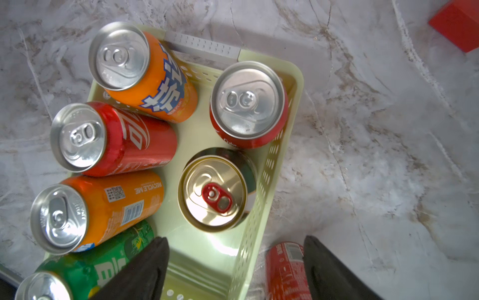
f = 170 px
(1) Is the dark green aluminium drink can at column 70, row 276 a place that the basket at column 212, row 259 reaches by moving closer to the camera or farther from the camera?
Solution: Closer.
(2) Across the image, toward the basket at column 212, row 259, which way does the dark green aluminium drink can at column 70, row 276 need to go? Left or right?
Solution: Right.
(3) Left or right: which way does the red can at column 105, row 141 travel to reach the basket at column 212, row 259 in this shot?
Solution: Right.
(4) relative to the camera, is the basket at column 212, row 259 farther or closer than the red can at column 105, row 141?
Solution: Farther.
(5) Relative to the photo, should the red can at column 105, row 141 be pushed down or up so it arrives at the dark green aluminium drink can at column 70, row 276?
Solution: Down.
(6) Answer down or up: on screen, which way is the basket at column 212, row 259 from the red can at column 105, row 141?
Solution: Down.
